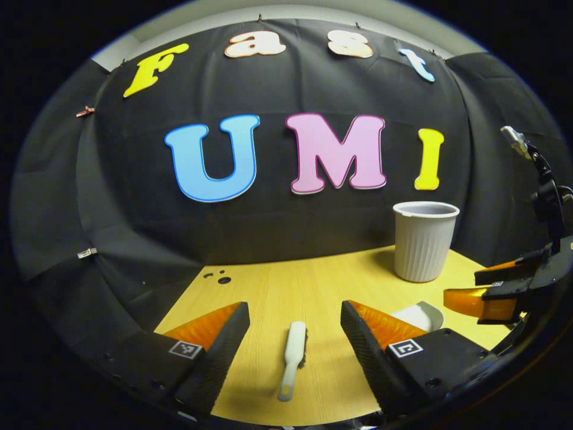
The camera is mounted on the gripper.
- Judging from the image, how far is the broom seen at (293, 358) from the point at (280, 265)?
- Just about 19.3 inches.
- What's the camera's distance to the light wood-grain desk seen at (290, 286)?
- I'd estimate 22.6 inches.
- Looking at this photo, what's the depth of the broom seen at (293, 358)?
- I'd say 9.6 inches.
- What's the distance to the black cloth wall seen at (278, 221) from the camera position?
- I'd say 25.0 inches.
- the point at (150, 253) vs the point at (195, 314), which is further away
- It would be the point at (150, 253).
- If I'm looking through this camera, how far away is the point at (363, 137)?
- Around 21.3 inches.
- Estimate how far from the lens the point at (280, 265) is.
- 28.7 inches or so.
